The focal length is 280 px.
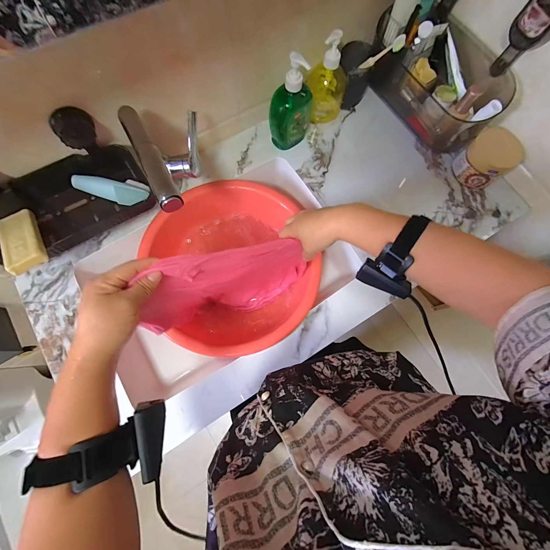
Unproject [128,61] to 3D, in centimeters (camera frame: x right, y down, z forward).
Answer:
(-20.8, -30.4, 39.4)

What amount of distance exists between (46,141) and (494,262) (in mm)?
617

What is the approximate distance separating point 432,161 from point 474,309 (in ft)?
1.554

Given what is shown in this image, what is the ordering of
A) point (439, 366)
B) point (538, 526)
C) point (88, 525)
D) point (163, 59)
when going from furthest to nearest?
point (439, 366) > point (163, 59) > point (88, 525) > point (538, 526)

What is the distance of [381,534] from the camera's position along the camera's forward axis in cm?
18.2

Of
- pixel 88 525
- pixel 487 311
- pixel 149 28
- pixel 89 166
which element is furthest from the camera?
pixel 89 166

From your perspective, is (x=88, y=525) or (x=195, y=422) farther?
(x=195, y=422)

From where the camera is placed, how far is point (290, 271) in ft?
1.834

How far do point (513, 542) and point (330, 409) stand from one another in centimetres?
15.6

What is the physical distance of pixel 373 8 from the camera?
0.583 m

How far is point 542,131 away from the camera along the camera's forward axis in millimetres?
542

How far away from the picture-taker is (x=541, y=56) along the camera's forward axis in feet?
1.618

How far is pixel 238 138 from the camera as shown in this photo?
62.8 centimetres

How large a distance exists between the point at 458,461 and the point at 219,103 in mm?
639

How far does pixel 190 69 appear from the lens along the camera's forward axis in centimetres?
44.9

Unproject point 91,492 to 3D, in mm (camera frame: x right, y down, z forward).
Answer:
(-160, 189, 240)

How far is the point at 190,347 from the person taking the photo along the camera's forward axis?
51.1cm

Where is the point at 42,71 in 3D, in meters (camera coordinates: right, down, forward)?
(-0.304, -0.265, 0.361)

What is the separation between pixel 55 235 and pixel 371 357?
0.573 m

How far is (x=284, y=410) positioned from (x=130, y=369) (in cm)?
40.7

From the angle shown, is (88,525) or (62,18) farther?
(62,18)

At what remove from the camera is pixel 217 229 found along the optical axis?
657 millimetres

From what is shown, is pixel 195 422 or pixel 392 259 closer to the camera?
pixel 392 259
